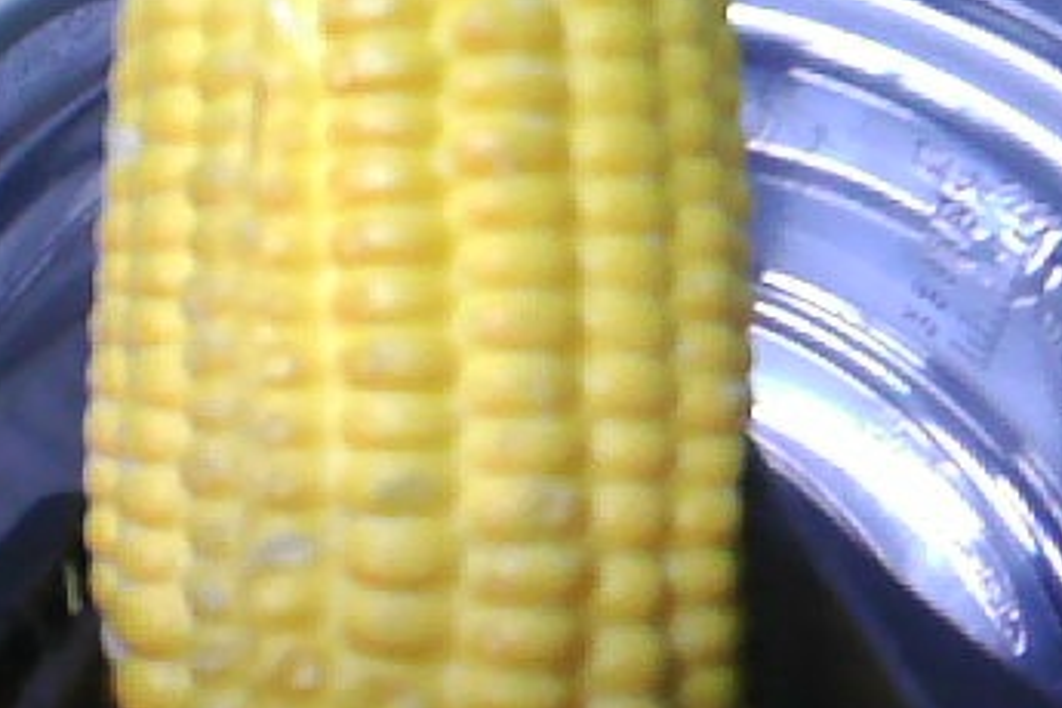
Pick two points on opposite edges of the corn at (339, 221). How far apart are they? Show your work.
Physical size ≈ 4.3 cm
Endpoints: (106, 221), (743, 221)
Size in pixels = 743 − 106 = 637 px
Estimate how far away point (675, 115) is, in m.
0.10
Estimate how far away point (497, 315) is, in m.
0.09
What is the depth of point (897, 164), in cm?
25.6
